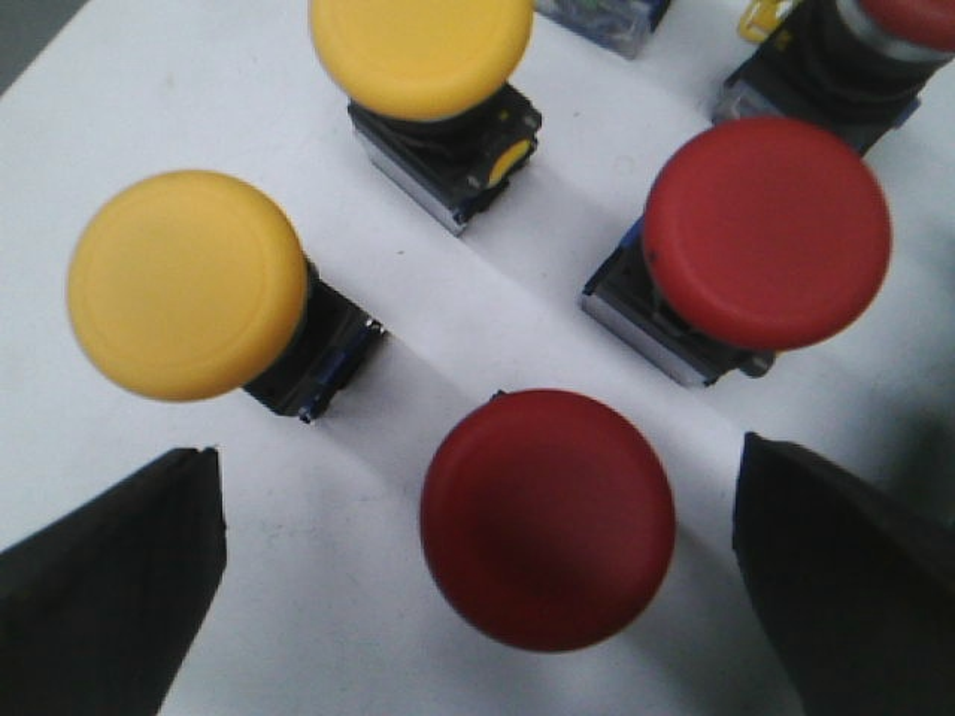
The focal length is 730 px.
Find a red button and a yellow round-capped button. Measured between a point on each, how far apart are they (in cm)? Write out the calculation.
Red button: at (548, 522), depth: about 10.8 cm
Yellow round-capped button: at (190, 279), depth: about 11.5 cm
Difference in the image plane: about 6.6 cm
Depth difference = 11.5 - 10.8 = 0.7 cm
Straight-line distance = sqrt(difference in the image plane^2 + depth difference^2) = sqrt(6.6^2 + 0.7^2) = 6.6 cm
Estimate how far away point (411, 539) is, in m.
0.181
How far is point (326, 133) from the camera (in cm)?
19.9
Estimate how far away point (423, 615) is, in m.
0.178
